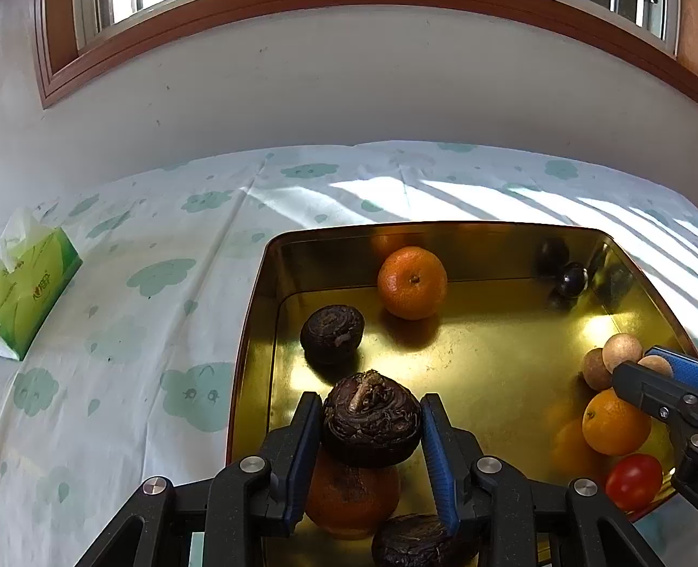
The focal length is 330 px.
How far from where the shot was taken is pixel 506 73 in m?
0.444

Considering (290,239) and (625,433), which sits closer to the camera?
(625,433)

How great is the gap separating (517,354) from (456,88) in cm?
48.8

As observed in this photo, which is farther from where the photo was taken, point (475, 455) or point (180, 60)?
point (180, 60)

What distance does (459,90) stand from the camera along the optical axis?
477mm

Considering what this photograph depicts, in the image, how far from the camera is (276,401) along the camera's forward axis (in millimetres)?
163

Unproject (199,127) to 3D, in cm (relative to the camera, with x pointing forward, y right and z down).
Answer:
(53.2, -28.3, -29.8)

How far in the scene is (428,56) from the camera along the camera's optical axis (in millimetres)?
444

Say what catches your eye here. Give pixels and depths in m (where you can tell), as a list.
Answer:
- green tissue pack [28,295]
- round tan longan [656,364]
- gold metal tray [476,236]: 0.197 m
- cloud-print tablecloth [152,328]: 0.207 m
- dark wrinkled water chestnut [371,419]
- orange [351,495]: 0.099 m

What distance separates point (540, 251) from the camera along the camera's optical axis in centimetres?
20.3

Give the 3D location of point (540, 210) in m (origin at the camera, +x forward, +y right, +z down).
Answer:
(0.303, 0.199, -0.082)

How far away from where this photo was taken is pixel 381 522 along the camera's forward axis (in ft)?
0.327

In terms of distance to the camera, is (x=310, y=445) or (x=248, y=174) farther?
(x=248, y=174)

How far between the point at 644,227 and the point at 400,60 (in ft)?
1.444

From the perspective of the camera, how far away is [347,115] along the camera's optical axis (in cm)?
52.0

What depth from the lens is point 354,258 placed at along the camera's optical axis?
7.99 inches

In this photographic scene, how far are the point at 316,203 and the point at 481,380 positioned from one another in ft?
0.735

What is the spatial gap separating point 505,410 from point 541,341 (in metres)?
0.058
